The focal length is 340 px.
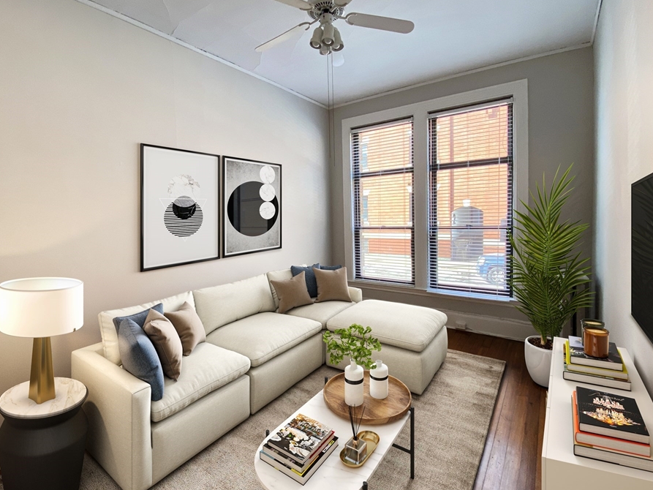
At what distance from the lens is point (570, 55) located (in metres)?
3.38

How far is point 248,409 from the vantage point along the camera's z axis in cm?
229

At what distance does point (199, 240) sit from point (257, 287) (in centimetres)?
69

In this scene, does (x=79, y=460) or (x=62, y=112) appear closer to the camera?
(x=79, y=460)

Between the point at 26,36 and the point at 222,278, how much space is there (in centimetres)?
224

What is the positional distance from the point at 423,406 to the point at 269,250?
2.32m

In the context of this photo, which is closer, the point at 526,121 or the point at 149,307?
the point at 149,307

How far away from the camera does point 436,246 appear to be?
4.20m

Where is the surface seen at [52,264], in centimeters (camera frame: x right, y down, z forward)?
(-181, 13, 221)

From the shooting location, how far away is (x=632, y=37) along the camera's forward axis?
1.80 m

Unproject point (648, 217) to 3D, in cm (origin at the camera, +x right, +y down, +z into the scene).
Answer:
(130, -11, 142)

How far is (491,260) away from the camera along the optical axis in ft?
12.6

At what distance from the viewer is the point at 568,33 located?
123 inches

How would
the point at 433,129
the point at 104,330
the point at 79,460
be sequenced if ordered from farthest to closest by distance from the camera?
the point at 433,129 > the point at 104,330 > the point at 79,460

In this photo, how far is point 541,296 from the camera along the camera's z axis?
2.79 meters

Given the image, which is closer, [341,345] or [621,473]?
[621,473]

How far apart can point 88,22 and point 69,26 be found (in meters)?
0.15

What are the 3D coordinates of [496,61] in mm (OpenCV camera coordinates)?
(1747, -1883, 3637)

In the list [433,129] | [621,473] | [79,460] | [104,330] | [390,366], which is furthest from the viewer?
[433,129]

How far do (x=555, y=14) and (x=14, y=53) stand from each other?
151 inches

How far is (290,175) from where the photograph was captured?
4.27 meters

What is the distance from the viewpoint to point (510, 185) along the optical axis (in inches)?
148

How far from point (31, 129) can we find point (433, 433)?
3195 mm
